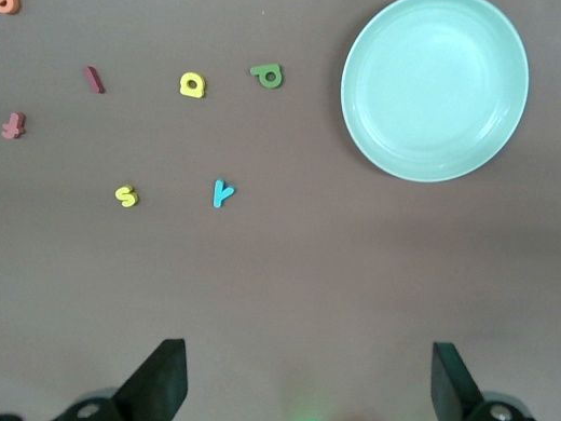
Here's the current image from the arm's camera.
The left/right gap between the gripper fingers and the blue plate @ column 435, row 89 measures 118 mm right.
By my estimate, the blue plate @ column 435, row 89 is 460 mm from the camera.
